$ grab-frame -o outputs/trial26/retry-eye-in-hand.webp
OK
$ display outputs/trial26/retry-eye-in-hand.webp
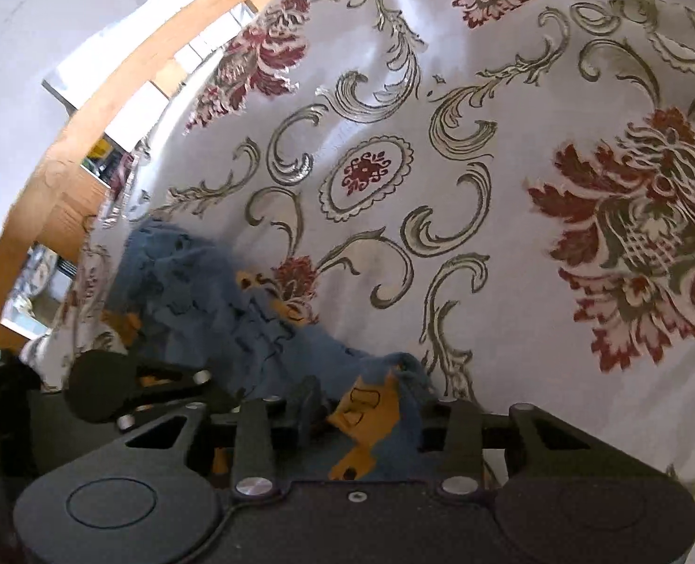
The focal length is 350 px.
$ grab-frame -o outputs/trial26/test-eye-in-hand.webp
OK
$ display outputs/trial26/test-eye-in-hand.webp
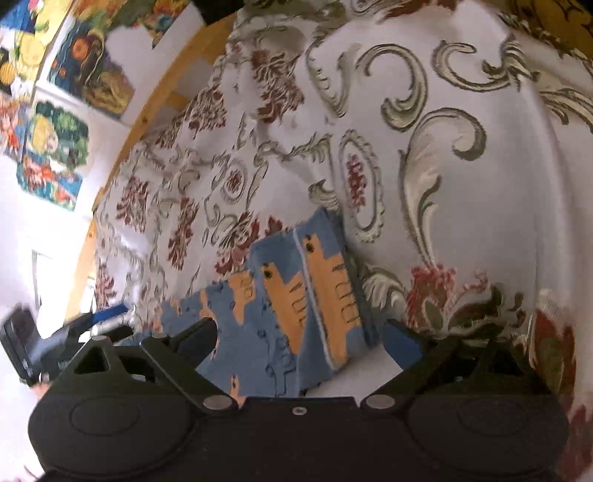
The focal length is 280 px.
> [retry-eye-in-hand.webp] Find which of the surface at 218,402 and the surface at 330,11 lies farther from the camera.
the surface at 330,11
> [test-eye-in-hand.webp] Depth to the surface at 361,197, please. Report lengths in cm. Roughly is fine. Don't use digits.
eighteen centimetres
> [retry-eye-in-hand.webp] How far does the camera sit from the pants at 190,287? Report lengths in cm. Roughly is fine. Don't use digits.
twenty-three centimetres
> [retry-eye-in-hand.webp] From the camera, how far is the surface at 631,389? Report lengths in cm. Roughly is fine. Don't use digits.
eleven centimetres
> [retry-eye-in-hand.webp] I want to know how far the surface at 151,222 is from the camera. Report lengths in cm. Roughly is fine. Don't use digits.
twenty-six centimetres
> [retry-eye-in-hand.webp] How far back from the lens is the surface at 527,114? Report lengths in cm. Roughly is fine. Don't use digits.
twenty centimetres
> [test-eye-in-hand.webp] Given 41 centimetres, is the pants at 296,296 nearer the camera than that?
yes
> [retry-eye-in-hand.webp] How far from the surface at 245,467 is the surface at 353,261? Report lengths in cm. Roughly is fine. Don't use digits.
seventeen centimetres
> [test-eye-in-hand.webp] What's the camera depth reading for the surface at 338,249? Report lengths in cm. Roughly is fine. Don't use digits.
twenty-one centimetres
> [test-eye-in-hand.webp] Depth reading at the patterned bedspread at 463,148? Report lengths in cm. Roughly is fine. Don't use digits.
nine centimetres
